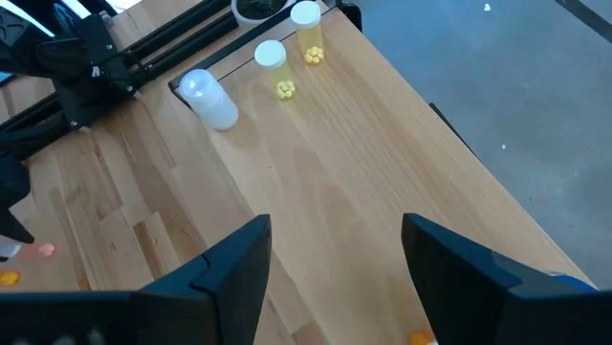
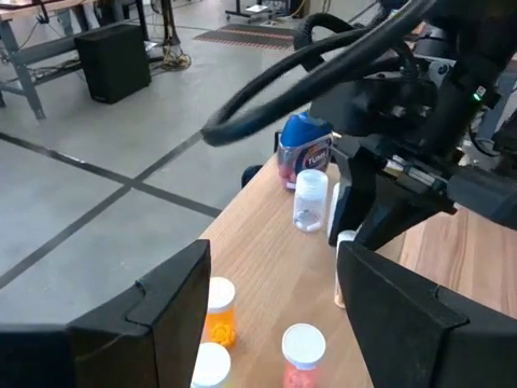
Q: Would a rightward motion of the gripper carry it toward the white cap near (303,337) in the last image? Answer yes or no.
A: yes
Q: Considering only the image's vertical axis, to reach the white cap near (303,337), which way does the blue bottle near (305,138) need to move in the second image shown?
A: down
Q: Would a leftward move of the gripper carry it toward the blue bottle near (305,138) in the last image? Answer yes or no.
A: no
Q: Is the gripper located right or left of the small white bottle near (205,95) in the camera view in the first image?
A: right
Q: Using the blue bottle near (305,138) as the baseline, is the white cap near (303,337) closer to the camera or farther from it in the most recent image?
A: closer
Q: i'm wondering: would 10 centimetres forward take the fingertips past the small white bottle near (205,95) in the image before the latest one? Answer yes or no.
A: no
